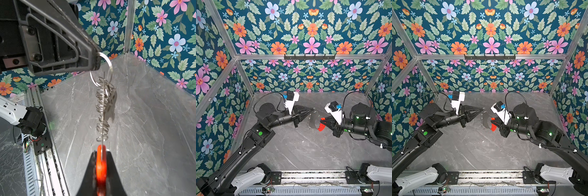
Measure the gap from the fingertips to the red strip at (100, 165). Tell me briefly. The red strip at (100, 165) is located 0.022 m from the end effector's fingertips.
